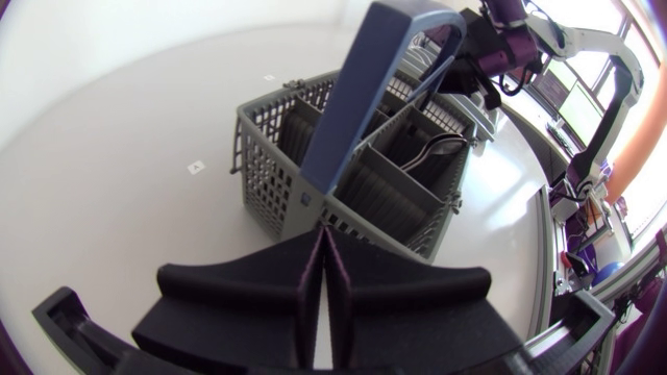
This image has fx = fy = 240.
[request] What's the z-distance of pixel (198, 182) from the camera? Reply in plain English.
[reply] The depth of pixel (198, 182) is 232 mm.
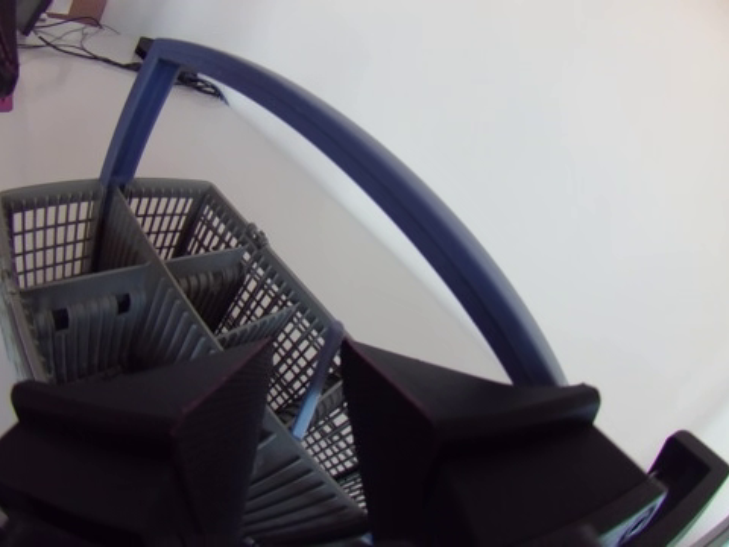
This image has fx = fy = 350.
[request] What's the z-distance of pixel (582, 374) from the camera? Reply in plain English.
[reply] The depth of pixel (582, 374) is 539 mm.
